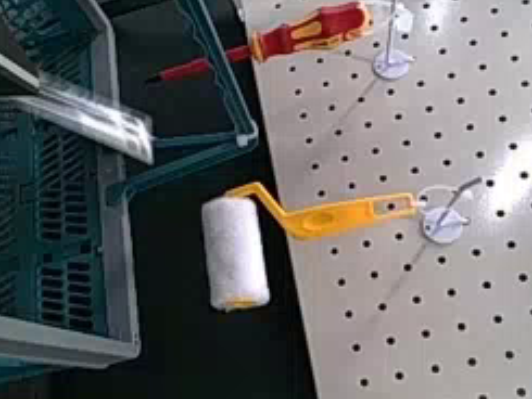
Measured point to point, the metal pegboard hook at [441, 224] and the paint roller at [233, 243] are 0.189 meters apart.
